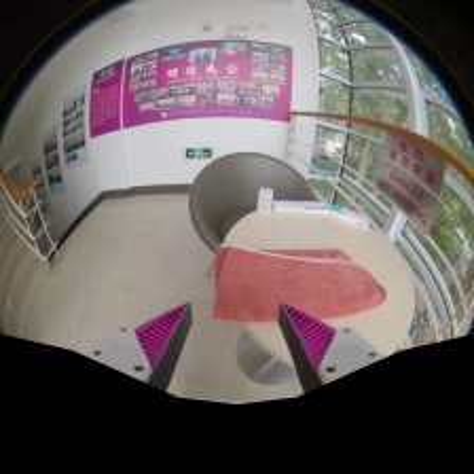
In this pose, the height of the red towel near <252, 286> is 2.5 centimeters.
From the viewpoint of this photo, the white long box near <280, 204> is 61.8 centimeters away.
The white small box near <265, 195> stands 7.6 centimeters high.
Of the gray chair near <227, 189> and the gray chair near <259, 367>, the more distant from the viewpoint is the gray chair near <227, 189>.
